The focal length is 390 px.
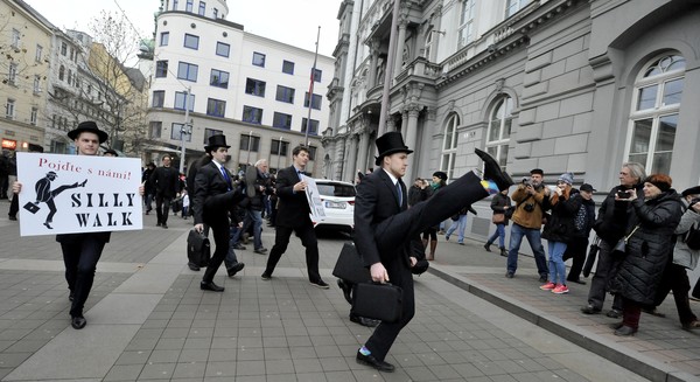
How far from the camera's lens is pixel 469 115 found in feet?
49.5

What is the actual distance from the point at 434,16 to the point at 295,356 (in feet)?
61.4

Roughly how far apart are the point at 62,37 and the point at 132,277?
129 ft

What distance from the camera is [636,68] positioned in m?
8.53

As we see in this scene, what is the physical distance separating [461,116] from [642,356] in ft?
42.4

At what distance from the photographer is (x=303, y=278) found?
606cm

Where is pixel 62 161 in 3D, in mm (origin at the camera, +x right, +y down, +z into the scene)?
(-2705, -274, 3627)

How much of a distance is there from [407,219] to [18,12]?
4074 cm

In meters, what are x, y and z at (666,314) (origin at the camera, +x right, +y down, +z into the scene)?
(4.53, 1.77, 5.51)

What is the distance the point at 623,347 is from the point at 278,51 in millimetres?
49850

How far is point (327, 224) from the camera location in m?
10.2

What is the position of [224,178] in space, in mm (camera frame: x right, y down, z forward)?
(-1593, -163, 4898)

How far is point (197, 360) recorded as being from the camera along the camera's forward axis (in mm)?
3064

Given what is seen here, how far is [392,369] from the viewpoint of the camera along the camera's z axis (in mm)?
3180

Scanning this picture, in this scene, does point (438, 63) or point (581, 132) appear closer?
point (581, 132)

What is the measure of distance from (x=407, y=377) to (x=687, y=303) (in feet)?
13.9

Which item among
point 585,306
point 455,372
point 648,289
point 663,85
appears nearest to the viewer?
point 455,372

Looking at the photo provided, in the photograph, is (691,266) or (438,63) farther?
(438,63)

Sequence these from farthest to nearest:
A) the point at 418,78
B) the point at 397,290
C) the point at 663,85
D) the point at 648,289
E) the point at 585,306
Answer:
1. the point at 418,78
2. the point at 663,85
3. the point at 585,306
4. the point at 648,289
5. the point at 397,290

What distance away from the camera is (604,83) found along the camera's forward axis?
8.87 meters

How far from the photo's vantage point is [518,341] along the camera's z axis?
4.22 m

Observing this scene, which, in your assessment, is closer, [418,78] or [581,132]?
[581,132]

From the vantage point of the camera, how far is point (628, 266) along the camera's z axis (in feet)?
14.1
